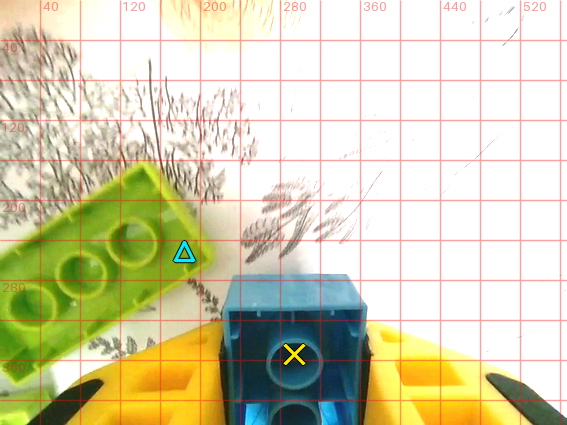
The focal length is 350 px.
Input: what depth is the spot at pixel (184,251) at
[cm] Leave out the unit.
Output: 9.4
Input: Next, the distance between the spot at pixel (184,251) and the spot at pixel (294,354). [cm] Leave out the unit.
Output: 4.0
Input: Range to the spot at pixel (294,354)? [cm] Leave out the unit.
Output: 8.0
